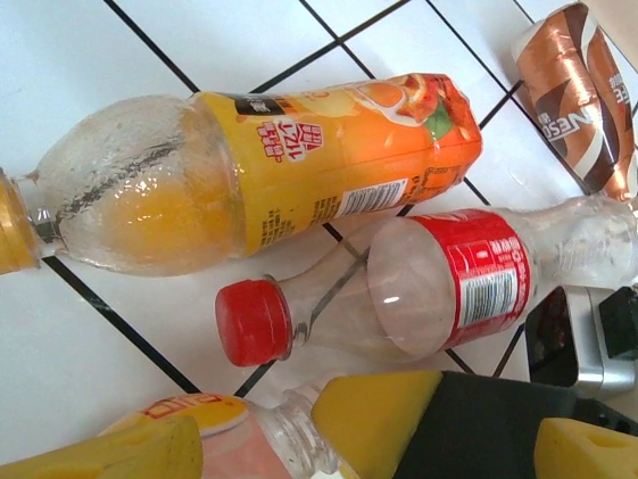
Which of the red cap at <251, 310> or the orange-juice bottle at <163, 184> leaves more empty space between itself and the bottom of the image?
the orange-juice bottle
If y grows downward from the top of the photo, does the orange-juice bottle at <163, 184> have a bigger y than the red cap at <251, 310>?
no
